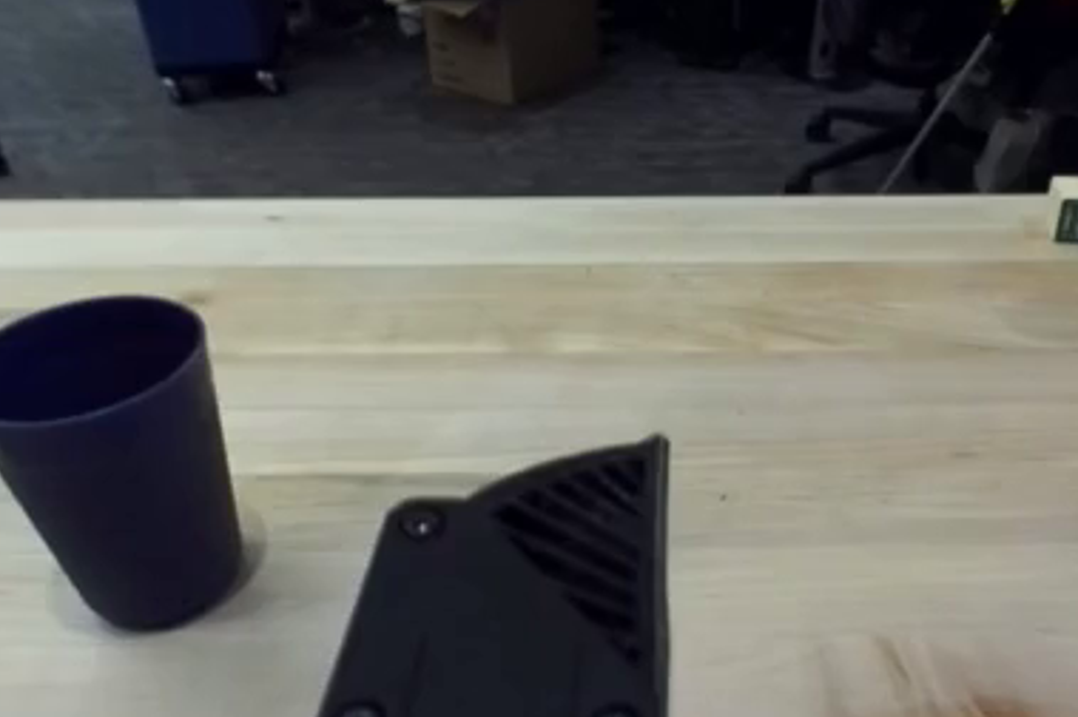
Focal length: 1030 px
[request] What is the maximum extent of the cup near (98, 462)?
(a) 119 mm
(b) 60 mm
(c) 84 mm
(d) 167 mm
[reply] a
